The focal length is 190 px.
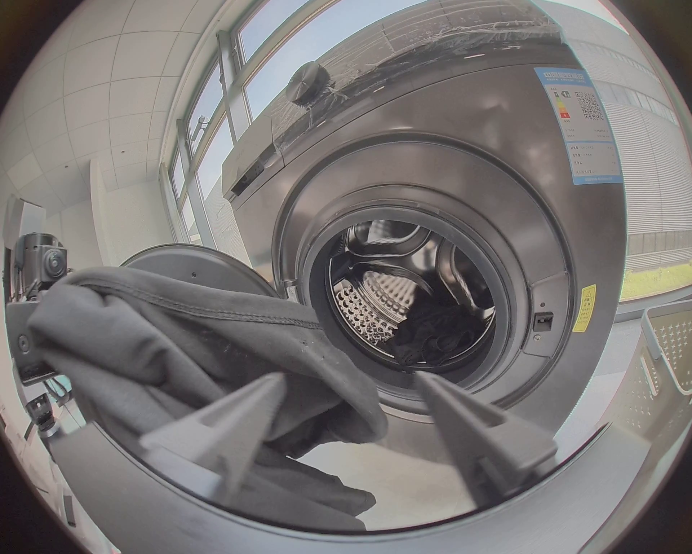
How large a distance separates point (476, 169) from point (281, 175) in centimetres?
24.0

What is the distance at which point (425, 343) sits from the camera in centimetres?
32.9

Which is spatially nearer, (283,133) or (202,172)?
(283,133)

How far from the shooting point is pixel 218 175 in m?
1.51

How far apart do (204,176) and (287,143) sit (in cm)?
239.6

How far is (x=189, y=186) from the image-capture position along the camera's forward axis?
1.79 meters

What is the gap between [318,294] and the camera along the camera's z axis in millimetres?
330

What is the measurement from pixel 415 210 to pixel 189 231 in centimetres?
361.6

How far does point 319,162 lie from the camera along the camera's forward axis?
0.20 meters

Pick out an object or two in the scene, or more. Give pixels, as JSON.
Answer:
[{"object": "garment", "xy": [180, 339]}]

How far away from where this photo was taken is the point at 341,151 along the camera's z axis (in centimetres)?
18.4

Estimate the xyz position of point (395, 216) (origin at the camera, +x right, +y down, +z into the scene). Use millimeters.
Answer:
(51, -63, 189)

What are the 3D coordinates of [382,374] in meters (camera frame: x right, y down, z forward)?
(0.068, 0.190, 0.333)

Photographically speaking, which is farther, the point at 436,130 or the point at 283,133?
the point at 283,133

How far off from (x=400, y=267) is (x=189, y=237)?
3.51m

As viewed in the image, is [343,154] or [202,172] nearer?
[343,154]

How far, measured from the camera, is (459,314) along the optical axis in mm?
399

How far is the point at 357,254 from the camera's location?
580mm
